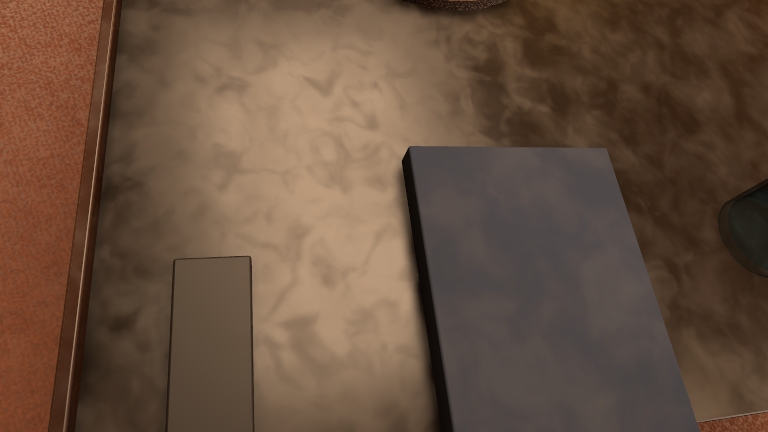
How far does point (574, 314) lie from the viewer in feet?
1.163

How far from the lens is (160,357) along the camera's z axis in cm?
30.8

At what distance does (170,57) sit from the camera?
15.59 inches

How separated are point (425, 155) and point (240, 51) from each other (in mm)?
181

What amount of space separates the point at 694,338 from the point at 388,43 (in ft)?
1.188

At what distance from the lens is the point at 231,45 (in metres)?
0.413

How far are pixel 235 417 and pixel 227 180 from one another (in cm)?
16.6

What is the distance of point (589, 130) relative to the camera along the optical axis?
0.462 meters

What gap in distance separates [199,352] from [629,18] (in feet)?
1.786

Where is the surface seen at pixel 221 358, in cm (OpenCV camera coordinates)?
(-10.1, 8.9, 30.5)

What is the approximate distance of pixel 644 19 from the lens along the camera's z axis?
0.545 m

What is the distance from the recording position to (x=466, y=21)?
19.06 inches

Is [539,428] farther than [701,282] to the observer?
No

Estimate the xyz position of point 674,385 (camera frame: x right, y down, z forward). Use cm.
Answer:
(20.7, 12.1, 34.9)

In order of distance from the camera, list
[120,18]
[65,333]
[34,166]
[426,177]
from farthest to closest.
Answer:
[34,166] → [120,18] → [426,177] → [65,333]

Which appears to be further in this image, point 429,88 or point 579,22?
point 579,22

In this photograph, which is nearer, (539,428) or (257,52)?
(539,428)

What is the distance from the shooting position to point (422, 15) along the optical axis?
0.475 meters

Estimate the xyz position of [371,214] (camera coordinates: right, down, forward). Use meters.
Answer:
(-0.010, -0.001, 0.379)

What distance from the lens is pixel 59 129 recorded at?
824mm

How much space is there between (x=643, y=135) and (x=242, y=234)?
1.263ft

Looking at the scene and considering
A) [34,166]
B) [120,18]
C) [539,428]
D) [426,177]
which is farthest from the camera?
[34,166]

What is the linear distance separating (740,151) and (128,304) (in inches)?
22.37
